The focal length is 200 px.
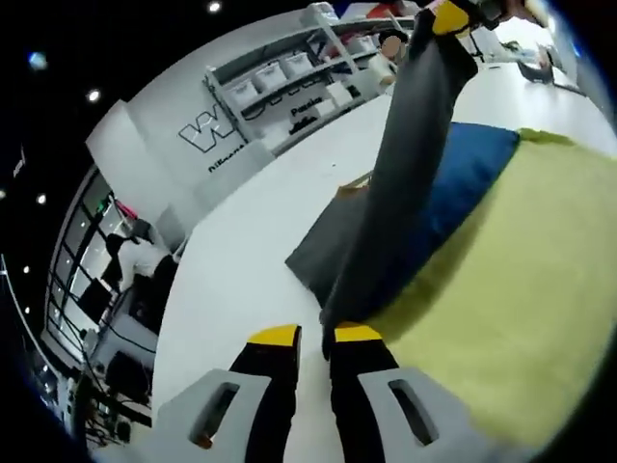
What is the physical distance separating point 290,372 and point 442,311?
94 millimetres

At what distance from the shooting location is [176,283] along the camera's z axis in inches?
16.53

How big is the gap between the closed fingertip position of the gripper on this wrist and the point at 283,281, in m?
0.089

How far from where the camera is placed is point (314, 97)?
2.437 m

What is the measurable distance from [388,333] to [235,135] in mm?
2633

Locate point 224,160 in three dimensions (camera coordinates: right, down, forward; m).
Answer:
(-1.092, -0.870, 2.237)

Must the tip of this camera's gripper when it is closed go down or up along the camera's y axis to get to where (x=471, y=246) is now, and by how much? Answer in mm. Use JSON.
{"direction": "up", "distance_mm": 40}

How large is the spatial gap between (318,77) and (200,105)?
5.524 feet

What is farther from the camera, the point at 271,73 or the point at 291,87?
the point at 291,87

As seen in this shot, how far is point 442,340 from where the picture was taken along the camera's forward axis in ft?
0.282

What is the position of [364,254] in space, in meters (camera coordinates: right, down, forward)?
(0.025, 0.011, 0.096)

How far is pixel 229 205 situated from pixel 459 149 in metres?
0.682

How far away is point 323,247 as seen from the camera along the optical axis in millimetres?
202

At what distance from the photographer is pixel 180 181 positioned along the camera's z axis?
2016mm

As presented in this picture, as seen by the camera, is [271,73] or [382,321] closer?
[382,321]

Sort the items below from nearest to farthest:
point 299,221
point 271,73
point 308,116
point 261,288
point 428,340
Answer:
point 428,340, point 261,288, point 299,221, point 271,73, point 308,116

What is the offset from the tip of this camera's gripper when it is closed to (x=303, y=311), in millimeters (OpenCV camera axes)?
(-6, 17, 40)

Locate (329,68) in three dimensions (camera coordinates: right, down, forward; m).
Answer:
(0.229, -2.333, 2.227)

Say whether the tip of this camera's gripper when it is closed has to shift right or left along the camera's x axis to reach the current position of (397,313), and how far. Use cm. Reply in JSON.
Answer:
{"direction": "right", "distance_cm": 5.7}

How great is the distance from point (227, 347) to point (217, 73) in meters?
2.330

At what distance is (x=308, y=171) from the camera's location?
1.485 ft

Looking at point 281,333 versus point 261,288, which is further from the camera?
point 261,288

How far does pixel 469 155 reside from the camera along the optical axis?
6.83 inches

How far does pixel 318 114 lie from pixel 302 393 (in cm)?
244.6

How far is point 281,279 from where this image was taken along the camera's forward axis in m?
0.213

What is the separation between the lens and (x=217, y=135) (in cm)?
210.5

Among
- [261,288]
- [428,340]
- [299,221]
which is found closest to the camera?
[428,340]
